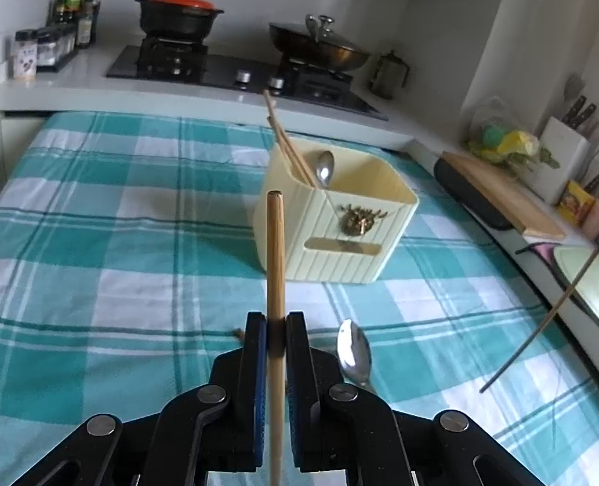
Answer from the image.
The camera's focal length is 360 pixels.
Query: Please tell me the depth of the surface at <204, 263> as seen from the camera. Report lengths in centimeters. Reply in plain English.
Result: The range from the camera to the surface at <204, 263> is 39.4 cm.
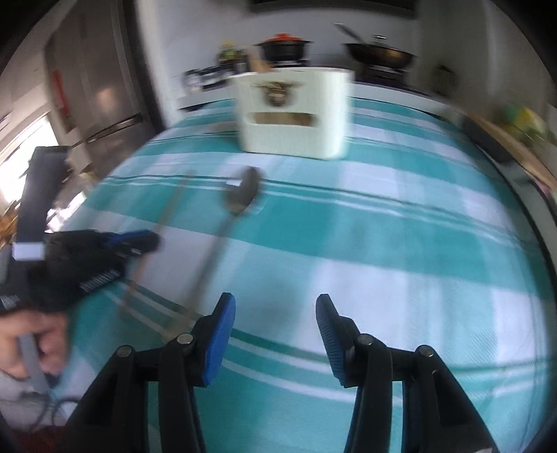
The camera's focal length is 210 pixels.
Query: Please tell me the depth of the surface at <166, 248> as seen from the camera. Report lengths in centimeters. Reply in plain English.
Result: The range from the camera to the surface at <166, 248> is 19.7 cm.
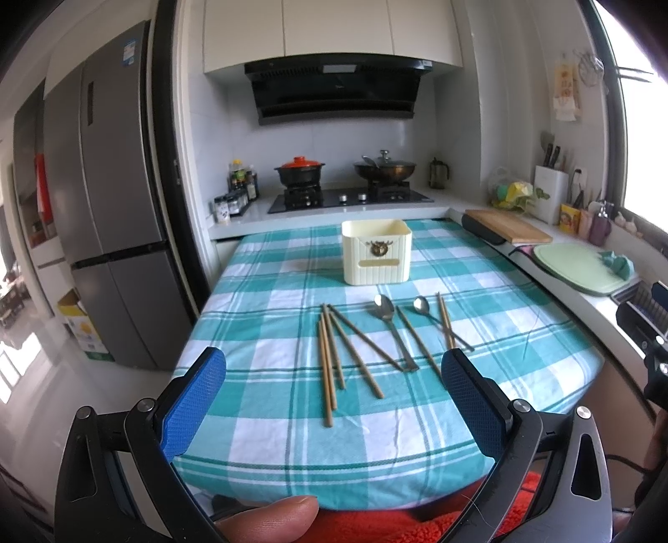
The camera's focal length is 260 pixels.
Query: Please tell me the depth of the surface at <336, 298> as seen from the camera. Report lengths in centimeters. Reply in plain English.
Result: The range from the camera to the surface at <336, 298> is 58.2 cm.
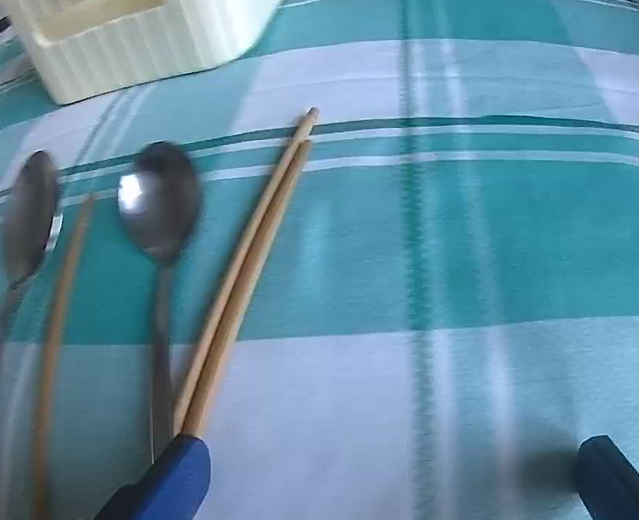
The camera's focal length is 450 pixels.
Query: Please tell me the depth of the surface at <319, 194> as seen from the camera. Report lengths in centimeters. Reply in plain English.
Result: The range from the camera to the surface at <319, 194> is 16.4 cm.
